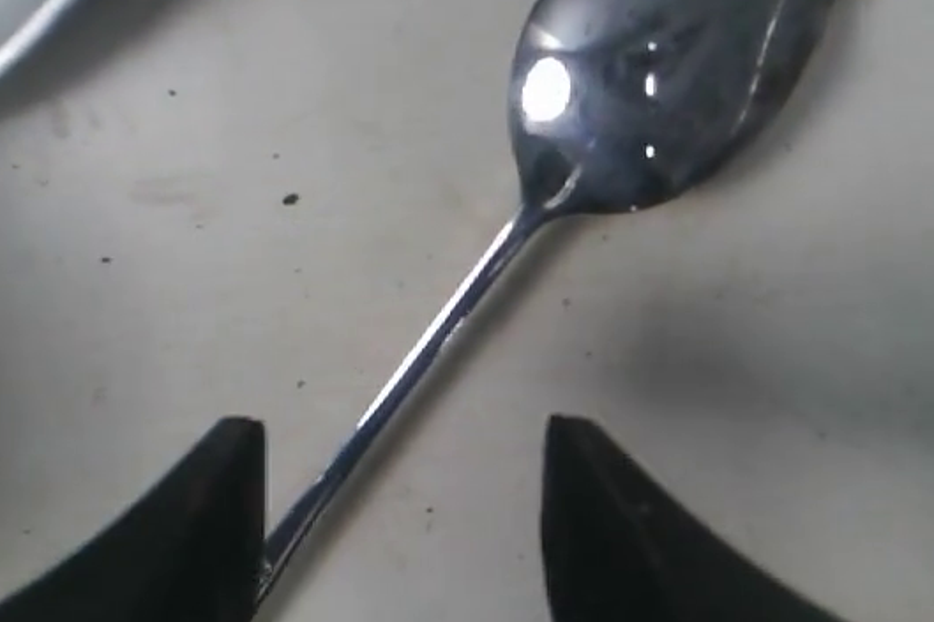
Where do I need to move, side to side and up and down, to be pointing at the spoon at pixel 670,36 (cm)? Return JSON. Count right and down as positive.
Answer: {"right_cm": 4.0, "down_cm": -5.6}
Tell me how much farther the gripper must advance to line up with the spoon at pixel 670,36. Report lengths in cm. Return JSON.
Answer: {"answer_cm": 3.2}
